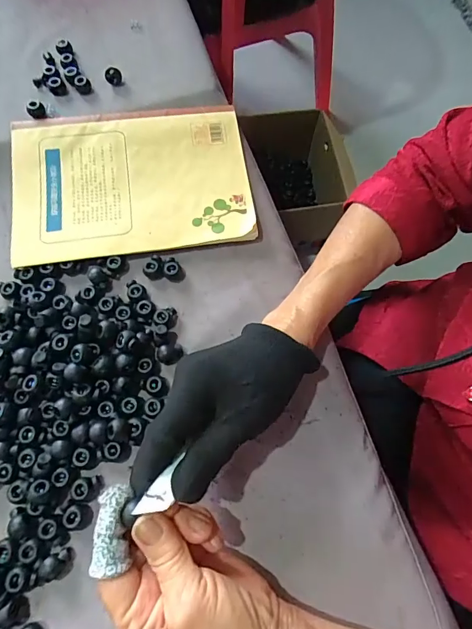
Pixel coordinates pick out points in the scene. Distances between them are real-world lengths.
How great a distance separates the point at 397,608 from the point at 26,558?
0.241 m

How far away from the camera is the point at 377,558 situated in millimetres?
290

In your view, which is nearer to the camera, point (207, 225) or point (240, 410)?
point (240, 410)

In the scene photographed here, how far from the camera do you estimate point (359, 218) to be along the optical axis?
33.0 cm

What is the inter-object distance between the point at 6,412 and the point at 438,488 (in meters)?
0.355

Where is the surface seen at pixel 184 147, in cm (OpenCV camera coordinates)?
(-4.8, -15.8, 37.6)

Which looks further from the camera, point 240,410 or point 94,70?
point 94,70

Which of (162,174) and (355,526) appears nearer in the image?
(355,526)

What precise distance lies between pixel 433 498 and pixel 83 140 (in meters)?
0.451

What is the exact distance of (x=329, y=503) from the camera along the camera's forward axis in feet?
0.995

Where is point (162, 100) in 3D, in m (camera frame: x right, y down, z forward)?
(-0.073, -0.211, 0.390)

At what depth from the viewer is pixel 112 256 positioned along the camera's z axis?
0.349 meters

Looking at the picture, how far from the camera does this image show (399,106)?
1.039 meters

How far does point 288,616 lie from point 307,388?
0.450 feet

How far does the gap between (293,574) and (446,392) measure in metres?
0.169

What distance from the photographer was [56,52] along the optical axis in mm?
401

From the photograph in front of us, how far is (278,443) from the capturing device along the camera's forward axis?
1.035ft

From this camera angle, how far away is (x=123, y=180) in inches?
14.39

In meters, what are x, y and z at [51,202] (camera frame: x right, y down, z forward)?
(-0.163, -0.101, 0.364)

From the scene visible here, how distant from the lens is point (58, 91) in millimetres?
386

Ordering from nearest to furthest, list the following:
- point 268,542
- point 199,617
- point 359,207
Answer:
point 199,617 < point 268,542 < point 359,207

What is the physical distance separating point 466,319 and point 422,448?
0.125m

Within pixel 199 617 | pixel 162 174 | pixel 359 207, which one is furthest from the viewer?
pixel 162 174
